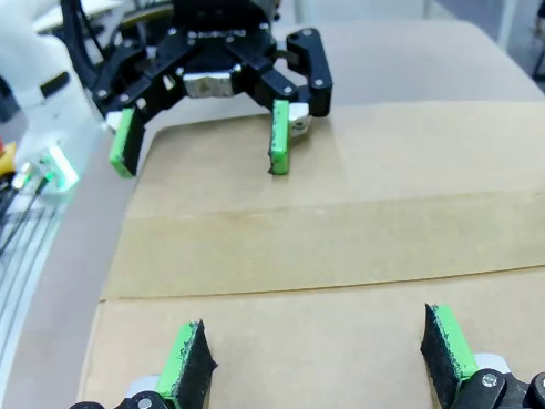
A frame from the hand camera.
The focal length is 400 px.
lens-to-point at 54,351 distance ... 284 millimetres.
the point at 357,258 compared to the point at 29,366, nearer ... The point at 357,258.
depth to the point at 211,385 ... 131 millimetres.
the point at 400,160 depth estimate ... 206 millimetres.
measured depth of the point at 222,293 ... 160 millimetres.
the point at 371,225 camera depth ... 176 millimetres.
